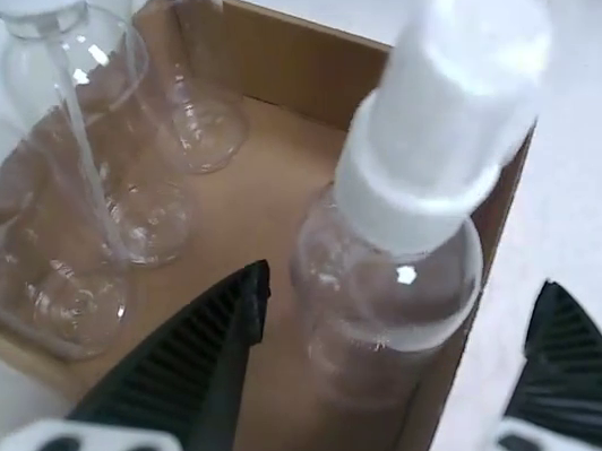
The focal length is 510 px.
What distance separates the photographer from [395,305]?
108 millimetres

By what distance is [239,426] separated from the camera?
17.7 cm

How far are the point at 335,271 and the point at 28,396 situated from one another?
0.139m

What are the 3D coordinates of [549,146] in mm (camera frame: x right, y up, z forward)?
(117, 37, 237)

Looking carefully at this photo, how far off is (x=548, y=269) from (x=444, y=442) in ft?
0.270

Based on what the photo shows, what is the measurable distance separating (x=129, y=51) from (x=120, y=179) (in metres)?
0.078

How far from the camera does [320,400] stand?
18.0 cm

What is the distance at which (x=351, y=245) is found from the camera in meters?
0.104

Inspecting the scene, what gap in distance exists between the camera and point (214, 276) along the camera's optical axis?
0.205 meters

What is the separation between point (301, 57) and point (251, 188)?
60mm

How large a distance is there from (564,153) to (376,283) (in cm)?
17.4

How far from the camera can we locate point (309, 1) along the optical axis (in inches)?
11.61

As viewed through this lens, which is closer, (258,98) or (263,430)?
(263,430)

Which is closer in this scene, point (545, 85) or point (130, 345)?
point (130, 345)

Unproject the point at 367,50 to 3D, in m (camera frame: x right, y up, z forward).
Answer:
(0.026, 0.068, 0.196)

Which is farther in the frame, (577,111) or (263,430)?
(577,111)

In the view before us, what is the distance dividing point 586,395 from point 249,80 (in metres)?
0.192

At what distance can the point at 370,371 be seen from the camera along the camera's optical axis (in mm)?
139

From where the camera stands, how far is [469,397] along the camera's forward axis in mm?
183

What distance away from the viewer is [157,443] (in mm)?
75

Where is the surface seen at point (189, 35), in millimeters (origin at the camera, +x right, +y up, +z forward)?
(-44, 75, 200)
